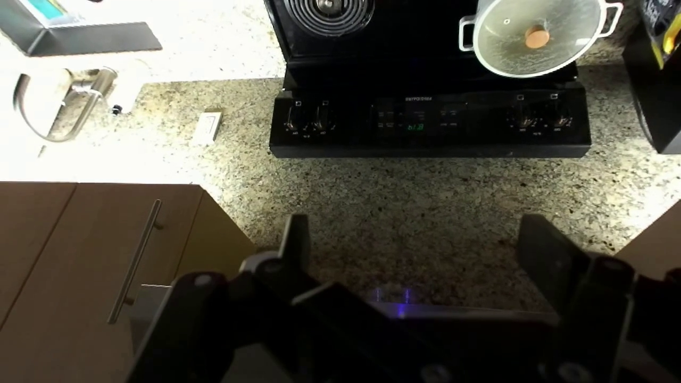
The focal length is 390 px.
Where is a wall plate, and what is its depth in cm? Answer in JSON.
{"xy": [207, 127], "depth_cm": 116.3}
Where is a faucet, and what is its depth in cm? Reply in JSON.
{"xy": [105, 80], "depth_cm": 124.8}
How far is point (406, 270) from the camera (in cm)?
87.2
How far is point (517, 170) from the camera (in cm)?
95.4
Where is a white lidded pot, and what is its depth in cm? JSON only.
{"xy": [532, 40], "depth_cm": 85.9}
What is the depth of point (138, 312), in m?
0.45
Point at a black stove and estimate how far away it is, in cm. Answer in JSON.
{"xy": [425, 127], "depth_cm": 94.5}
